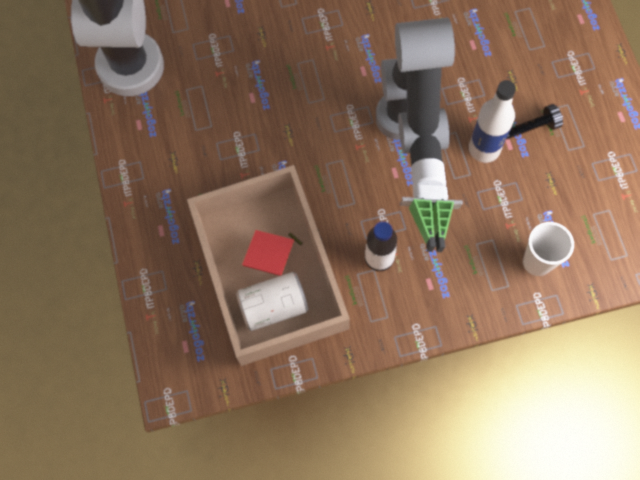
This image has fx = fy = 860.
Operator: How far off is the bolt at column 547, row 119 from the bottle at column 381, row 247?
A: 0.4m
B: 0.3m
C: 0.2m
D: 0.7m
Robot: A
Operator: Tell me how far into the scene the bottle at column 381, row 247 sits, measured from the camera.
A: 1.4m
B: 0.9m
C: 0.6m
Robot: A
Operator: Which one is closer up, point column 506, row 172 or point column 353, row 382?
A: point column 506, row 172
B: point column 353, row 382
Robot: A
Operator: Is the can at column 272, row 301 less than 4m from the camera?
A: No
B: Yes
Robot: B
Operator: Quick one: depth of the bolt at column 547, row 119?
A: 2.4m
B: 1.6m
Robot: B
Operator: How far from the camera would you say point column 134, row 72 is?
A: 1.7m
B: 3.5m
C: 0.8m
Robot: A
Operator: How far does the camera sit from point column 620, row 83?
A: 1.7m
B: 2.5m
Robot: A
